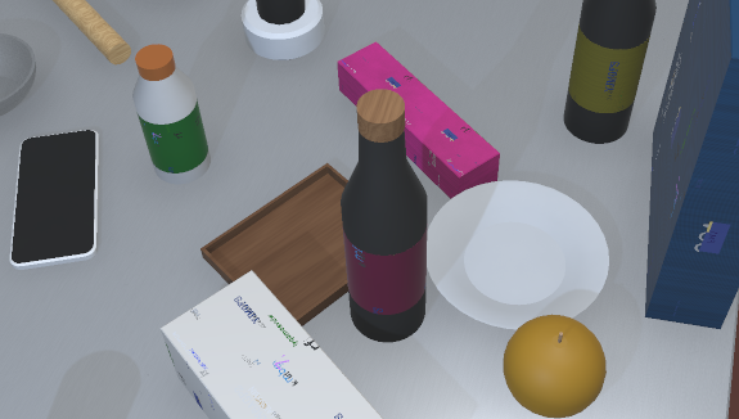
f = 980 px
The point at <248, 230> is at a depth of 83.5 centimetres.
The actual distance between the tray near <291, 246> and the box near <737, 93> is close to 39.0 centimetres.
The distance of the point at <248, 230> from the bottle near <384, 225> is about 21.3 centimetres.
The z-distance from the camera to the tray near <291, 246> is 82.3 centimetres.
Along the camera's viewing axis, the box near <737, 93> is 57.4 centimetres out.
